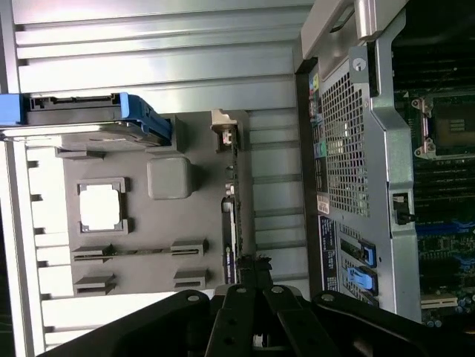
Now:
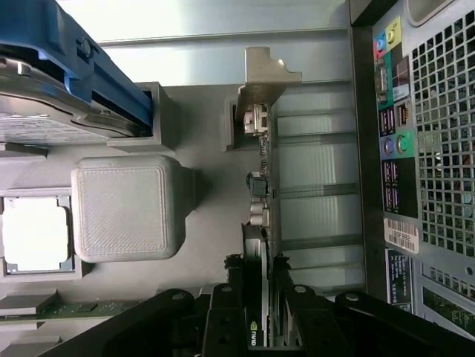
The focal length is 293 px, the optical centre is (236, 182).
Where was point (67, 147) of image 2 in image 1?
[118, 153]
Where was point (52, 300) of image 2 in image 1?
[110, 248]
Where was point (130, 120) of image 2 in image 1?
[160, 137]
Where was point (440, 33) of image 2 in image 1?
[332, 86]
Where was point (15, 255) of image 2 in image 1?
[87, 219]
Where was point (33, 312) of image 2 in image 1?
[100, 253]
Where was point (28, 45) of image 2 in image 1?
[136, 119]
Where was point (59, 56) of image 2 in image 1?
[142, 118]
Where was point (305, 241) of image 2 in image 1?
[269, 211]
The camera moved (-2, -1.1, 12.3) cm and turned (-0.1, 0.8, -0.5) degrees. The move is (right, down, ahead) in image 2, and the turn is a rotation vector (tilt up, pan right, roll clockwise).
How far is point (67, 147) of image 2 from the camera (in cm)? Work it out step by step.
Match in image 1: (118, 153)
Lens distortion: small
Corrected for the turn = (118, 153) rotated by (0.1, -0.8, 0.5) degrees = (113, 151)
Shift in x = 113 - 67 = 46 px
Pixels from centre = 113 - 236 = -123 px
Depth = (focal length * move right - pixels from centre * move ahead) / shift = (293 * (-2) - (-123) * 12.3) / 46 = (-586 - (-1512.9)) / 46 = 926.9 / 46 = 20.1 cm
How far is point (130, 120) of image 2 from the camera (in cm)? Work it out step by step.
Match in image 1: (160, 137)
Lens distortion: small
Corrected for the turn = (160, 137) rotated by (0.1, -0.8, 0.5) degrees = (156, 136)
Shift in x = 156 - 130 = 26 px
Pixels from centre = 156 - 236 = -80 px
Depth = (focal length * move right - pixels from centre * move ahead) / shift = (293 * (-2) - (-80) * 12.3) / 26 = (-586 - (-984)) / 26 = 398 / 26 = 15.3 cm
